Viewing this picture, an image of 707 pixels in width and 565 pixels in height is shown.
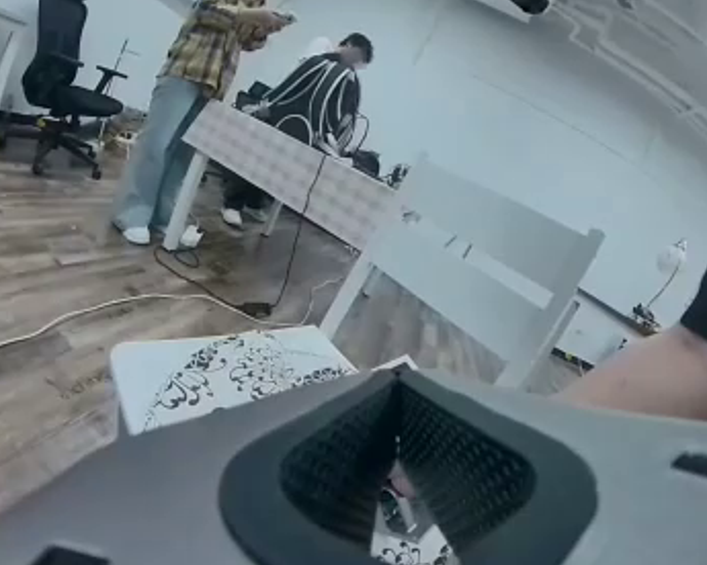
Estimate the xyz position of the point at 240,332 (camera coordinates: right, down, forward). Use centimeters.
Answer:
(-44.3, 20.4, 122.2)

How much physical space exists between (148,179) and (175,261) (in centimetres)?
40.3

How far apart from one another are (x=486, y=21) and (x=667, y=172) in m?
2.534

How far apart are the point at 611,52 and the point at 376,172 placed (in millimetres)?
2532

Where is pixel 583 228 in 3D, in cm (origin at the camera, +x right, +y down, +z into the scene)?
(226.6, -46.5, 252.8)

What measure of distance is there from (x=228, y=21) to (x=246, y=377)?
1378 mm

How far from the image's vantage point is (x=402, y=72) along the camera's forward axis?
8.573 feet

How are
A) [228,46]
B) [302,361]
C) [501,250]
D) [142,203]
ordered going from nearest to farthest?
[501,250]
[302,361]
[228,46]
[142,203]

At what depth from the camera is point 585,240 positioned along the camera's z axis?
14.59 inches

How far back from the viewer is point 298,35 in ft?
9.021

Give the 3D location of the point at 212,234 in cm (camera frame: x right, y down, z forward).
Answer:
(-88.7, -27.7, 186.2)

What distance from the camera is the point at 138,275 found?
3.850 ft

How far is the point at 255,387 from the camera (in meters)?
0.429

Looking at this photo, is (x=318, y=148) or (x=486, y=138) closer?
(x=318, y=148)

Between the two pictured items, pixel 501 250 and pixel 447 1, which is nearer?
pixel 501 250

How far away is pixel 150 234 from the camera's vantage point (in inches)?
58.12

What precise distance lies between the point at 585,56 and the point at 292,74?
308.5 cm

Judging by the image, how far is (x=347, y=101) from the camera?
3.584ft

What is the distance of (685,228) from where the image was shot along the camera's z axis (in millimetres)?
2181

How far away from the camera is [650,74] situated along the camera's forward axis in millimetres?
1517

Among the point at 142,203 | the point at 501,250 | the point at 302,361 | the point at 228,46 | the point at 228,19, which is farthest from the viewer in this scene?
the point at 142,203

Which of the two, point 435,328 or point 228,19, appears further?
point 435,328

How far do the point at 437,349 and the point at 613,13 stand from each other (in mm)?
3217
